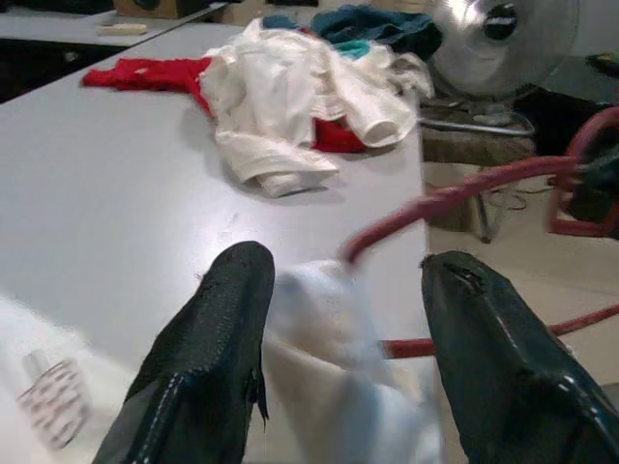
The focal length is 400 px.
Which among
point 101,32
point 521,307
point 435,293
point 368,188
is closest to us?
point 521,307

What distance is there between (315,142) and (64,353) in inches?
15.29

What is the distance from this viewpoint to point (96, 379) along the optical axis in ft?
0.80

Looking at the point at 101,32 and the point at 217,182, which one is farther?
the point at 101,32

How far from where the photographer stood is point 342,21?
2.478 feet

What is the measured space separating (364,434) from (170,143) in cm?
53.8

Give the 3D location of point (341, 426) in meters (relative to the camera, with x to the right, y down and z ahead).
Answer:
(0.008, 0.048, 0.097)

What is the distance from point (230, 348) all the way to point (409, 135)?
0.57 m

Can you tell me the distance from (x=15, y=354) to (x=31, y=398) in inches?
1.83

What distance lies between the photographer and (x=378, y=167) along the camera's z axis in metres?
0.51

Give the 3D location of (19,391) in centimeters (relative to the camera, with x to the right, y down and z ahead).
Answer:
(-17.9, 9.6, 23.9)

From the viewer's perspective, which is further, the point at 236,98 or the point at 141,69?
the point at 141,69

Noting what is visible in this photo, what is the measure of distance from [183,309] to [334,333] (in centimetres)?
4.2

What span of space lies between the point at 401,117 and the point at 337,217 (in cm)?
25.7

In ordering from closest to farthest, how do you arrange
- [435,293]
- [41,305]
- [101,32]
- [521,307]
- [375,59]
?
[521,307]
[435,293]
[41,305]
[375,59]
[101,32]

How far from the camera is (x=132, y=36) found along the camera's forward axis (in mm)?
1021

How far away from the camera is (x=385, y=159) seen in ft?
1.74

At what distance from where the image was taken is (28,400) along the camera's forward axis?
234 mm

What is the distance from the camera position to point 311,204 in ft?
1.46

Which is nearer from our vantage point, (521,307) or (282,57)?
(521,307)

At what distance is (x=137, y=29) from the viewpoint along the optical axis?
3.381 ft

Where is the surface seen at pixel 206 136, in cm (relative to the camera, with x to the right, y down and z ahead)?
(-15.4, -14.4, 57.5)

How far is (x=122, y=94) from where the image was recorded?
0.71m
